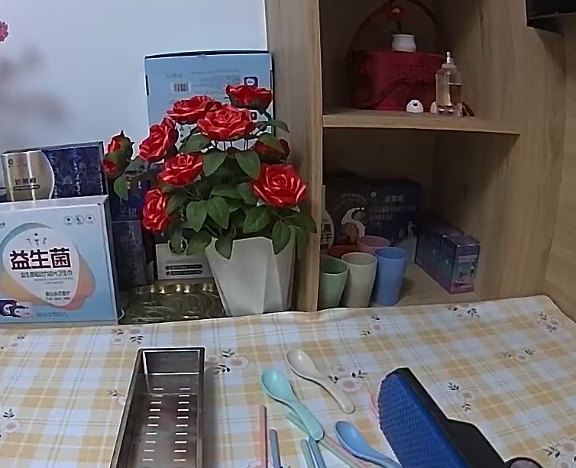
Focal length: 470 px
Estimate the distance between the camera and the point at (487, 354). Use a full sentence.
Answer: From where the picture was taken, the point at (487, 354) is about 0.73 m away.
Could you tell me how far apart the point at (421, 355) and the point at (208, 171) really are? Use a full sentence.
Answer: The 3D distance between the point at (421, 355) and the point at (208, 171) comes to 0.45 m.
Estimate the camera's range to the point at (421, 355). Use a full sentence.
Answer: Along the camera's viewing axis, the point at (421, 355) is 0.74 m out.
As seen in the photo, which lies farther from the camera: the point at (208, 171) or the point at (463, 196)? Use a full sentence.
Answer: Seen from the camera, of the point at (208, 171) and the point at (463, 196) the further one is the point at (463, 196).
